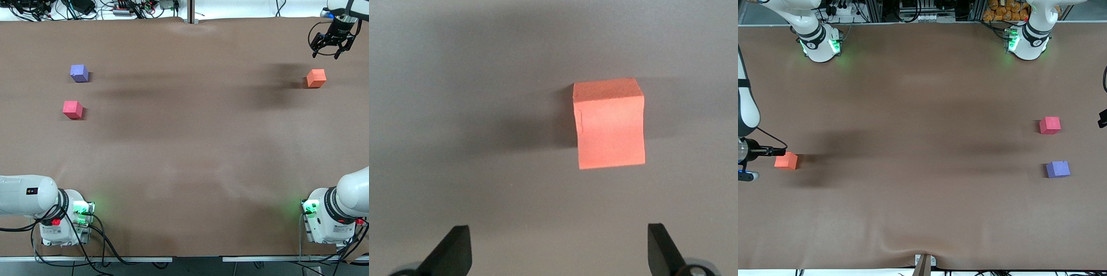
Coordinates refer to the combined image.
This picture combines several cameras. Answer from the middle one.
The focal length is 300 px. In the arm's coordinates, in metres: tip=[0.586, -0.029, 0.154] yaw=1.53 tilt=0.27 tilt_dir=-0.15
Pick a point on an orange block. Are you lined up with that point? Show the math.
Orange block: pixel (609, 125)
Spot straight below the gripper: (572, 117)
Gap right in the picture ≈ 0.034 m
Gap up in the picture ≈ 0.016 m, after correcting for the viewing angle (in raw pixels, the point is below the landing spot)
Picture right, in the arm's axes = (cos(yaw), sin(yaw)) = (cos(1.53), sin(1.53)) = (0.041, 0.999)
Picture up, in the arm's axes = (-sin(yaw), cos(yaw)) = (-0.999, 0.041)
Move = gap right * picture right + gap up * picture up = 0.034 * (0.041, 0.999) + 0.016 * (-0.999, 0.041) = (-0.015, 0.035) m
Target = tip + move = (0.586, -0.029) + (-0.015, 0.035) = (0.571, 0.006) m
Distance to move = sqrt((-0.015)^2 + 0.035^2) = 0.038 m
Lined up (within 0.02 m)? 0.038 >= 0.02, so no
